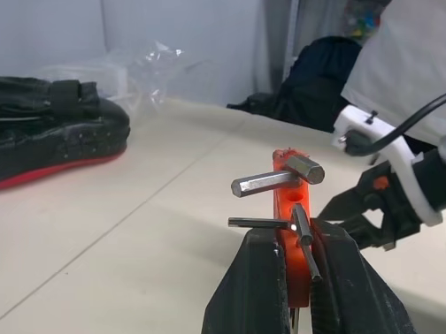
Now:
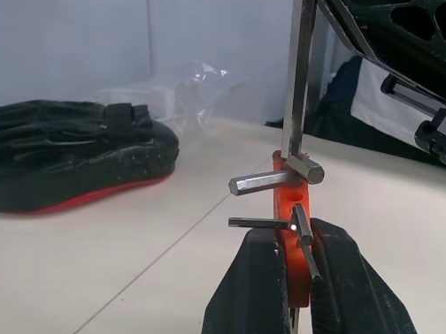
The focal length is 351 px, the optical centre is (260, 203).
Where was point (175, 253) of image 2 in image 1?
[122, 229]
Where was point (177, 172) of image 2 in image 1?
[128, 151]
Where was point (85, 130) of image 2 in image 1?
[27, 106]
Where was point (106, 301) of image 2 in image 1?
[48, 276]
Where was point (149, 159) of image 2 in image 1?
[97, 137]
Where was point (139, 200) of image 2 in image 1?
[87, 178]
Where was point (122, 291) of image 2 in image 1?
[66, 266]
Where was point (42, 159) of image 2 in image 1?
out of view
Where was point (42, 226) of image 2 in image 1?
out of view
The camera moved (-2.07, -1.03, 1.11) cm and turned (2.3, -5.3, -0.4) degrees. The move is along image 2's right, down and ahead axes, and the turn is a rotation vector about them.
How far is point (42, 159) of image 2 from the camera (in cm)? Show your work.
Match in image 1: out of view, so can't triangulate
Depth ≈ 38.6 cm
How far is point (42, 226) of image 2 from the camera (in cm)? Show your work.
Match in image 1: out of view, so can't triangulate
Depth ≈ 36.4 cm
